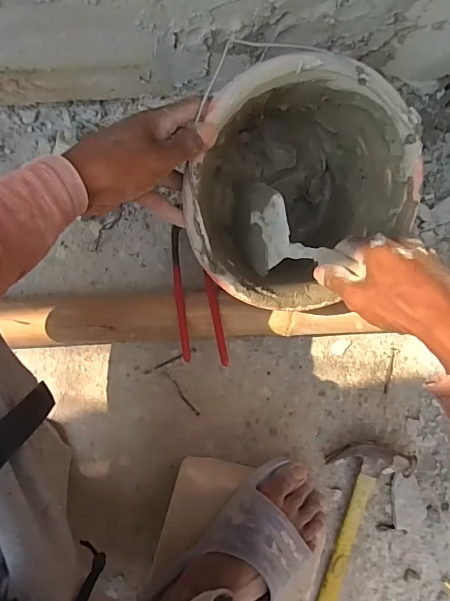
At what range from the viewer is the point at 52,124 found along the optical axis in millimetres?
584

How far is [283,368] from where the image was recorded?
598 millimetres

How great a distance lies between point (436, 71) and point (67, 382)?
64.4 centimetres

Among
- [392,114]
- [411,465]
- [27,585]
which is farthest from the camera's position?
[411,465]

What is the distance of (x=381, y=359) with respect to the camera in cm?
60.5

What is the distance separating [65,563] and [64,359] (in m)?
0.310

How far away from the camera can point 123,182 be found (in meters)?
0.334

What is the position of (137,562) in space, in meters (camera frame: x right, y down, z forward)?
(-0.120, 0.360, 0.582)

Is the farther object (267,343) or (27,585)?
(267,343)

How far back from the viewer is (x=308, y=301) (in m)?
0.460

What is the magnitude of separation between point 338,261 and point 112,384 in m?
0.354

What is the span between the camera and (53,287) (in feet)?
1.928

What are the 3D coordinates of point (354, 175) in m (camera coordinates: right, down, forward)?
(0.156, -0.149, 0.515)

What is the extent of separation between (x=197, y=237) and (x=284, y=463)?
30.0 cm

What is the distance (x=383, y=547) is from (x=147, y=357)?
43.2cm

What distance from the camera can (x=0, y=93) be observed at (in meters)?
0.534

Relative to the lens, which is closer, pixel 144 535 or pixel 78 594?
pixel 78 594

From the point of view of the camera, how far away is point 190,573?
0.469m

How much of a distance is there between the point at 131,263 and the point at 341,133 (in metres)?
0.314

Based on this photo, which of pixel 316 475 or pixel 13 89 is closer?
pixel 13 89

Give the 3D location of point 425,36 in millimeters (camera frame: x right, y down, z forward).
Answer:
(224, -294, 481)

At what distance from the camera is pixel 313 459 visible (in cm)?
59.8

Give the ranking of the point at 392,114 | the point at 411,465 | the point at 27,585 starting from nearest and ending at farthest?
1. the point at 27,585
2. the point at 392,114
3. the point at 411,465
